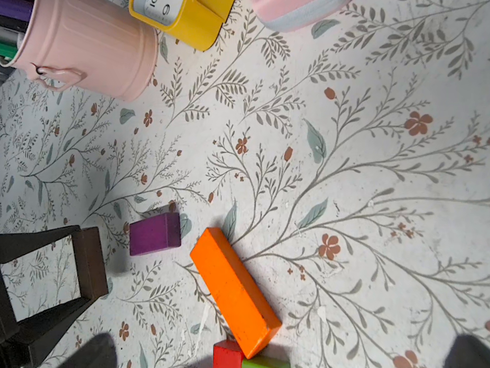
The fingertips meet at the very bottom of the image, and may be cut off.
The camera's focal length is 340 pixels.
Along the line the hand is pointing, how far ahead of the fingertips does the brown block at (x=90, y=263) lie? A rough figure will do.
0.17 m
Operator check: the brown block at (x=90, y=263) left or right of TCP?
left
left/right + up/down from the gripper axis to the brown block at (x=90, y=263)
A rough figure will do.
0.18 m to the left and 0.13 m down
